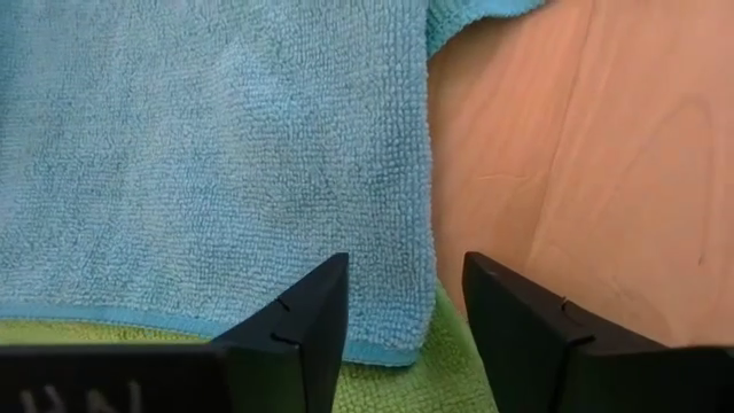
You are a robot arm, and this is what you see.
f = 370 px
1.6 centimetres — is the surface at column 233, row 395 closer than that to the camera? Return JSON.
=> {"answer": false}
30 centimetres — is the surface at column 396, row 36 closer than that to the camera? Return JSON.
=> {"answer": true}
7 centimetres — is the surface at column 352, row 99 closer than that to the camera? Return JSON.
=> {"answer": false}
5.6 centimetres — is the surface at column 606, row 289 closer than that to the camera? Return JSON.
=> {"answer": false}
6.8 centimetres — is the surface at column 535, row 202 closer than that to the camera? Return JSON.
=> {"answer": false}
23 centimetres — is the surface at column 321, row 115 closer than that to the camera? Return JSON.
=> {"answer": true}
